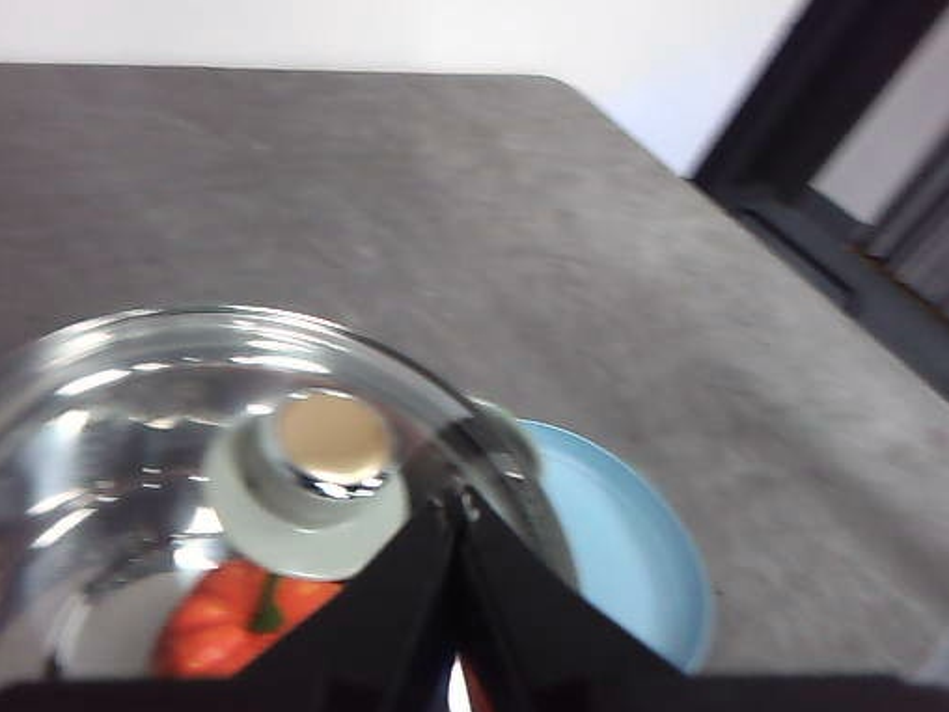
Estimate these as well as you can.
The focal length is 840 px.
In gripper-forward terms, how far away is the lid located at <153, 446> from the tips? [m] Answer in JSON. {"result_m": 0.215}
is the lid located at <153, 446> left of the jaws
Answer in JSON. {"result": true}
